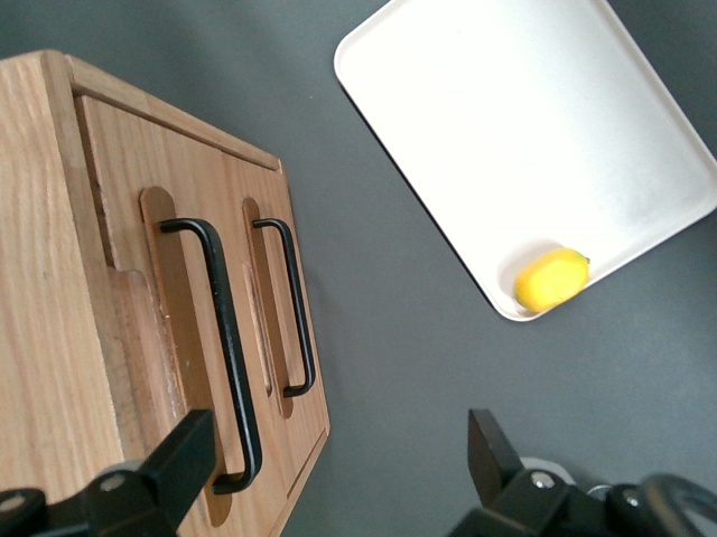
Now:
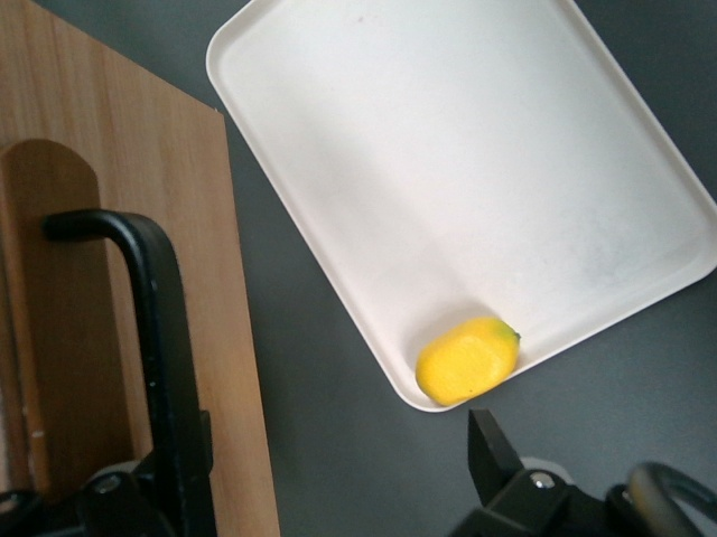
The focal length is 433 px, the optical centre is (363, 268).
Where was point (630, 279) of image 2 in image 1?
[659, 217]
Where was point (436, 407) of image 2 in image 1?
[527, 316]
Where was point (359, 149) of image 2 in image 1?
[459, 130]
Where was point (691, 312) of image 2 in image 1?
[701, 237]
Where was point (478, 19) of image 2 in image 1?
[549, 33]
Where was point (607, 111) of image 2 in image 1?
[642, 99]
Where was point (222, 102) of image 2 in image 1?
[343, 95]
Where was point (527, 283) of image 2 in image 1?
[587, 224]
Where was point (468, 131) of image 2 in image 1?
[543, 116]
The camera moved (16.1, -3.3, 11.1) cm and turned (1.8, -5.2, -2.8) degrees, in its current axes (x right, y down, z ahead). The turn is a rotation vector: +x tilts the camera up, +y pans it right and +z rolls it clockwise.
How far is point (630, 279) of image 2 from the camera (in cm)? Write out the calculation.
Match in image 1: (659, 217)
Lens distortion: small
Corrected for the turn = (659, 217) rotated by (-1.8, 5.2, 2.8) degrees = (722, 244)
Shift in x = 722 - 630 = 92 px
Pixels from centre = 722 - 363 = 359 px
Depth = (focal length · move right - pixels from centre · move ahead) / shift = (433 · 16.1 - 359 · 11.1) / 92 = (6971.3 - 3984.9) / 92 = 2986.4 / 92 = 32.5 cm
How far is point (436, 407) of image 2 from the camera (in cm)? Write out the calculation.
Match in image 1: (527, 316)
Lens distortion: small
Corrected for the turn = (527, 316) rotated by (-1.8, 5.2, 2.8) degrees = (571, 341)
Shift in x = 571 - 436 = 135 px
Pixels from centre = 571 - 363 = 208 px
Depth = (focal length · move right - pixels from centre · move ahead) / shift = (433 · 16.1 - 208 · 11.1) / 135 = (6971.3 - 2308.8) / 135 = 4662.5 / 135 = 34.5 cm
